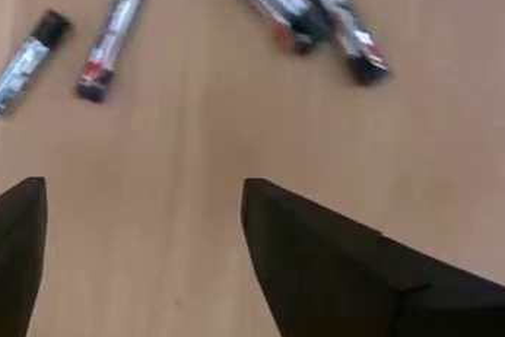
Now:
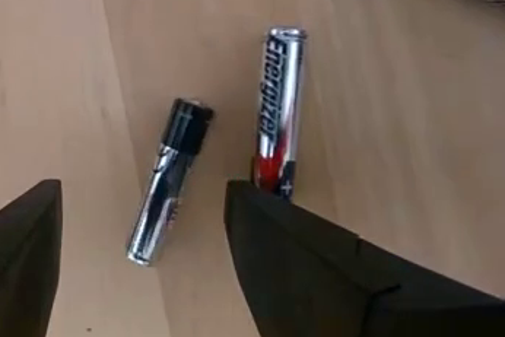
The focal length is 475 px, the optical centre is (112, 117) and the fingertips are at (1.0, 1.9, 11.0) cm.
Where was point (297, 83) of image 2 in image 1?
[127, 21]
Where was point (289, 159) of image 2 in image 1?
[110, 69]
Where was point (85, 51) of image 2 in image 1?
out of view
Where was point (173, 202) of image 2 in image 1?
[29, 78]
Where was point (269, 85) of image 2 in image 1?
[109, 16]
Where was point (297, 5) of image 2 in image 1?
out of view
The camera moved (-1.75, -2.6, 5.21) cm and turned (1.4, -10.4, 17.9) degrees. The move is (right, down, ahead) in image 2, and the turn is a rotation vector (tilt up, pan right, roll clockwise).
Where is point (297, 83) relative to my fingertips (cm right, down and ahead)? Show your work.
Match in image 1: (127, 21)
Lens distortion: small
Without the rotation = (127, 21) rotated by (-1.4, 10.4, -17.9) degrees = (184, 18)
Disparity in x = 184 - 297 = -113 px
Pixels from centre = 184 - 112 = 72 px
Depth = (focal length * move right - pixels from centre * move ahead) / disparity = (475 * (-1.75) - 72 * 5.21) / (-113) = (-831.25 - 375.12) / (-113) = -1206.37 / (-113) = 10.7 cm
Right of the camera = (x - centre x) * depth / focal length = (297 - 112) * 10.7 / 475 = 4.2 cm
Down from the camera = (y - centre y) * depth / focal length = (83 - 117) * 10.7 / 475 = -0.8 cm
From the fingertips = (right, down, depth) - fingertips = (4.2, -0.8, 10.7) - (1.0, 1.9, 11.0) = (3.2, -2.7, -0.3) cm
Between the fingers? no
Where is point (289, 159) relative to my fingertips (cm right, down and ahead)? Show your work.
Match in image 1: (110, 69)
Lens distortion: small
Without the rotation = (110, 69) rotated by (-1.4, 10.4, -17.9) degrees = (182, 69)
Disparity in x = 182 - 289 = -107 px
Pixels from centre = 182 - 112 = 70 px
Depth = (focal length * move right - pixels from centre * move ahead) / disparity = (475 * (-1.75) - 70 * 5.21) / (-107) = (-831.25 - 364.7) / (-107) = -1195.95 / (-107) = 11.2 cm
Right of the camera = (x - centre x) * depth / focal length = (289 - 112) * 11.2 / 475 = 4.2 cm
Down from the camera = (y - centre y) * depth / focal length = (159 - 117) * 11.2 / 475 = 1.0 cm
From the fingertips = (right, down, depth) - fingertips = (4.2, 1.0, 11.2) - (1.0, 1.9, 11.0) = (3.2, -0.9, 0.2) cm
Between the fingers? maybe
